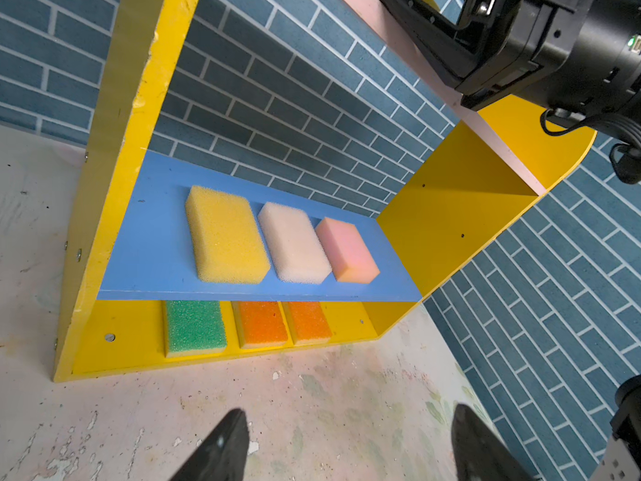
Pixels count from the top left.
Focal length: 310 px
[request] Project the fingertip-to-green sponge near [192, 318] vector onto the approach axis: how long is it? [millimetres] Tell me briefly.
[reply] Looks like 257 mm.
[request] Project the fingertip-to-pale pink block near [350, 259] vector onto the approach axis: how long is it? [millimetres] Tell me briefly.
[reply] Looks like 329 mm.
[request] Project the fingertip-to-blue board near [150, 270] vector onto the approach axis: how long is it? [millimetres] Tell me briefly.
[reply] Looks like 181 mm.
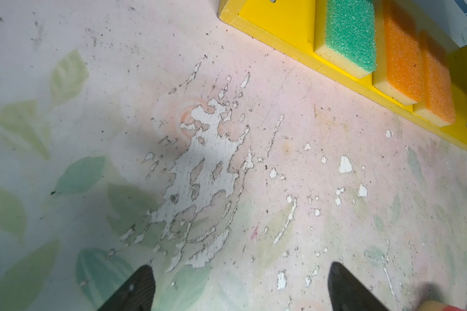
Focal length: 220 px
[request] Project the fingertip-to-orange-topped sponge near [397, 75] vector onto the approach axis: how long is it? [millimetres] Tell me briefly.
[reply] Looks like 195 mm.
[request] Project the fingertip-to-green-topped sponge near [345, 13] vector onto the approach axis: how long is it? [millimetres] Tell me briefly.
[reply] Looks like 186 mm.
